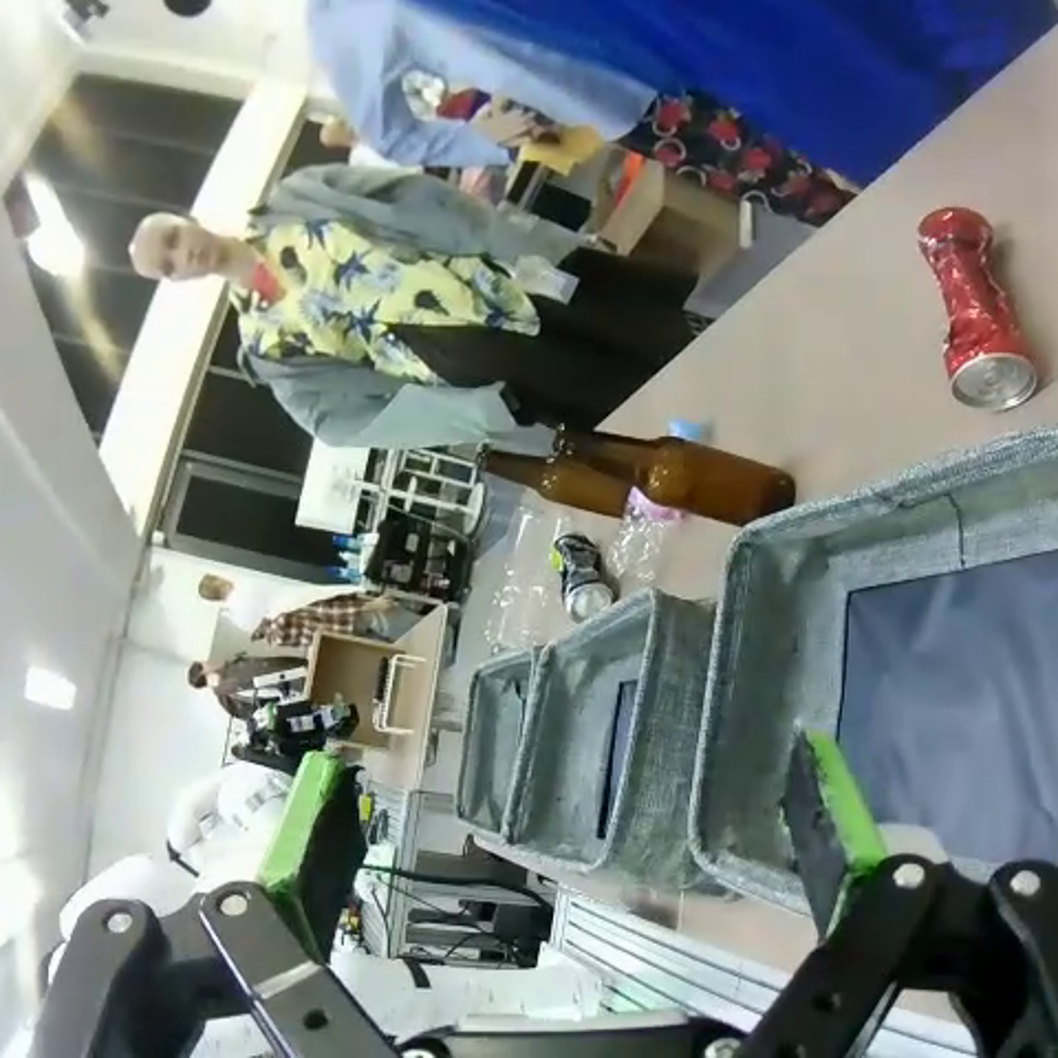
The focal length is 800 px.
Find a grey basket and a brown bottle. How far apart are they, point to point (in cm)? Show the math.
Grey basket: pixel (651, 814), depth ≈ 53.1 cm
Brown bottle: pixel (686, 474), depth ≈ 58.6 cm
Gap across the image ≈ 24.1 cm
Depth gap = 58.6 − 53.1 = 5.5 cm
Distance = √(gap across the image² + depth gap²) = √(24.1² + 5.5²) = 24.7 cm
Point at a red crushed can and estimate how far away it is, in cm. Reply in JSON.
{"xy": [990, 364], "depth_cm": 38.2}
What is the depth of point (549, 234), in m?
1.523
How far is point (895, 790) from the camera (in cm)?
42.6
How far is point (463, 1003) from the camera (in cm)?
94.9
